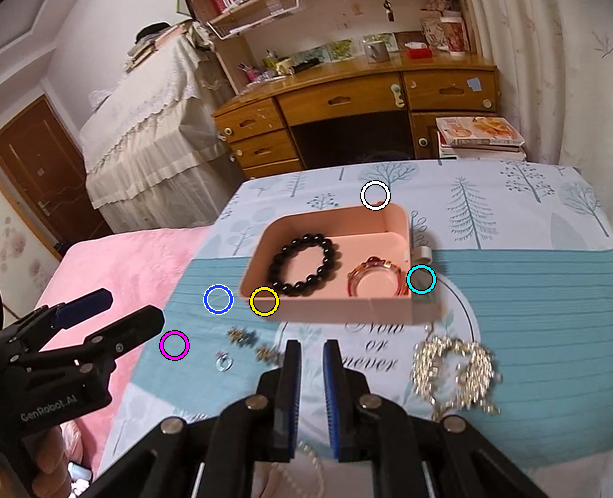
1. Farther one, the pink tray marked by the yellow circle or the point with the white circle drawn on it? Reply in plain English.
Looks like the point with the white circle drawn on it.
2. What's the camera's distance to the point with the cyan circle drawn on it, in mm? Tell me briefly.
273 millimeters from the camera.
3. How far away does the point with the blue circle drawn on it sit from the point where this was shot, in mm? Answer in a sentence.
It's about 361 millimeters away.
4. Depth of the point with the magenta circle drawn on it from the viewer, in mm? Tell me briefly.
330 millimeters or so.
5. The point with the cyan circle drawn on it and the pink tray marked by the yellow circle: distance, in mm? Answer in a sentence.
The distance is about 165 millimeters.
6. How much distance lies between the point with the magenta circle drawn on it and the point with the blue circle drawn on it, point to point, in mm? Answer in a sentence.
They're about 92 millimeters apart.
